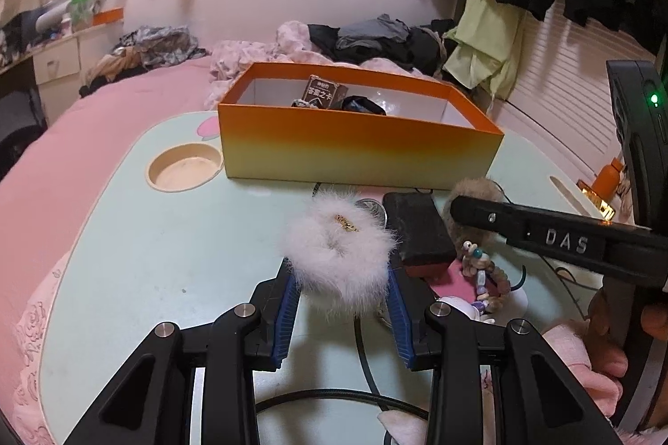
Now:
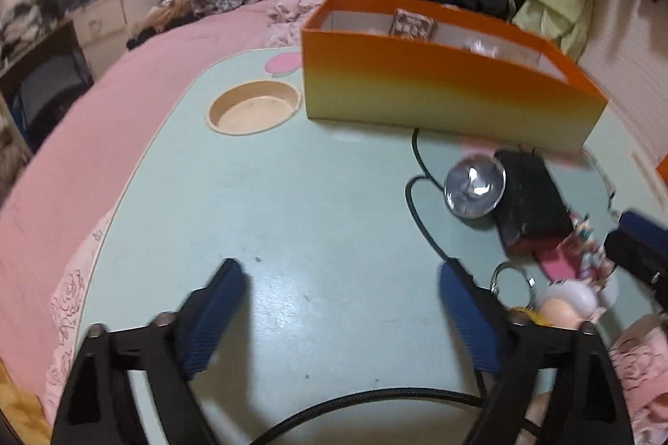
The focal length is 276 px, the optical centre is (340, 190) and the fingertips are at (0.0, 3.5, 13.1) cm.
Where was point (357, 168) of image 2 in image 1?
[264, 218]
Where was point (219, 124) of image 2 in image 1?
[156, 182]
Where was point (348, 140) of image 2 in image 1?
[259, 195]
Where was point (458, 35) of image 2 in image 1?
[366, 94]
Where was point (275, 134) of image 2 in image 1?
[201, 191]
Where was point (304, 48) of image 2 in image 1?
[220, 120]
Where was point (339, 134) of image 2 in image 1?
[252, 190]
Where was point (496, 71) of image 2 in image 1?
[389, 128]
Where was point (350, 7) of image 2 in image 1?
[270, 74]
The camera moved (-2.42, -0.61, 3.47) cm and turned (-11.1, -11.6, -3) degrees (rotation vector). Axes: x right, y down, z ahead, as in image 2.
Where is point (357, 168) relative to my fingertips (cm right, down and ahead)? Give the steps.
Same point in image 1: (264, 218)
Lens distortion: too large to triangulate
Estimated depth ≈ 15.9 cm
Right of the camera = (x − centre x) × depth ÷ focal length = (357 − 340) × 15.9 ÷ 276 = 1.0 cm
Down from the camera = (y − centre y) × depth ÷ focal length = (168 − 190) × 15.9 ÷ 276 = -1.3 cm
Offset = (right, down, depth) − fingertips = (1.0, -1.3, 15.9) − (0.0, 3.5, 13.1) = (1.0, -4.8, 2.8) cm
Is that point where the fingertips would close? no
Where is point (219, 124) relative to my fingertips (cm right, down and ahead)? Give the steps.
Same point in image 1: (156, 182)
Lens distortion: too large to triangulate
Estimated depth ≈ 19.1 cm
Right of the camera ≈ -9.3 cm
Down from the camera ≈ -5.0 cm
Offset = (right, down, depth) − fingertips = (-9.3, -5.0, 19.1) − (0.0, 3.5, 13.1) = (-9.3, -8.5, 6.0) cm
Is that point where the fingertips would close? no
